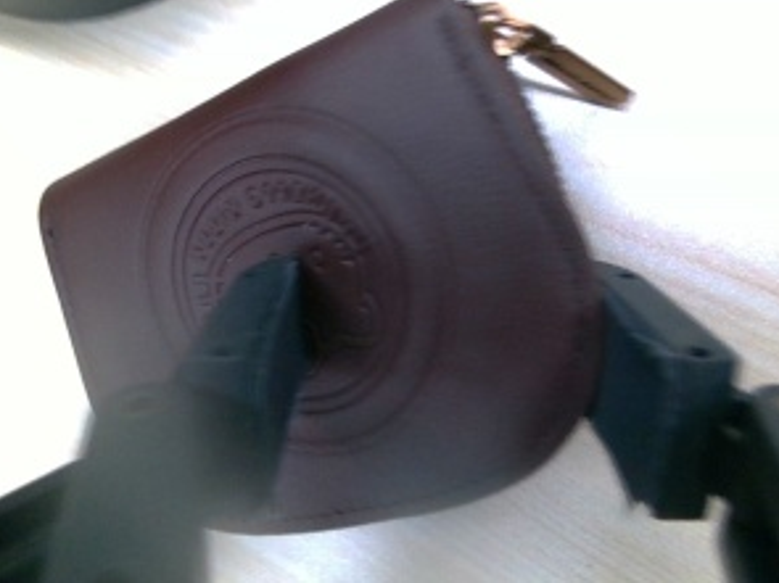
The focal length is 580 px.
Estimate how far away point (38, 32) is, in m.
0.14
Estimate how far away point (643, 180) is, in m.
0.12
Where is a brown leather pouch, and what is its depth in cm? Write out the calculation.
Location: (365, 167)
Edge pixels: (274, 67), (404, 513)
Size in pixels = sqrt((404 - 274)^2 + (513 - 67)^2) = 465 px
Real size: about 8.7 cm
Distance from the camera = focal length * real size / size in pixels = 580 * 8.7 / 465 = 10.9 cm
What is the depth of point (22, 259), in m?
0.15
